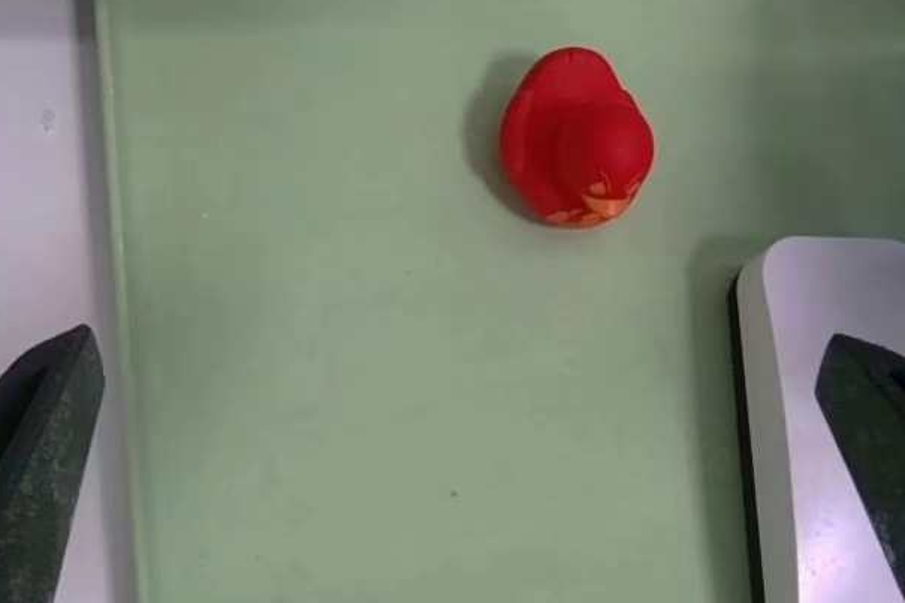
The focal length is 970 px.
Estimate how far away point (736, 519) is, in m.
0.291
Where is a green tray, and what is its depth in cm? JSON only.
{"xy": [427, 374], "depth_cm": 27.6}
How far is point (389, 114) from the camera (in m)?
0.285
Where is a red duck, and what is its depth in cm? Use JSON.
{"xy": [573, 142], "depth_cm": 25.9}
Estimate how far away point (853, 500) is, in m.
0.266
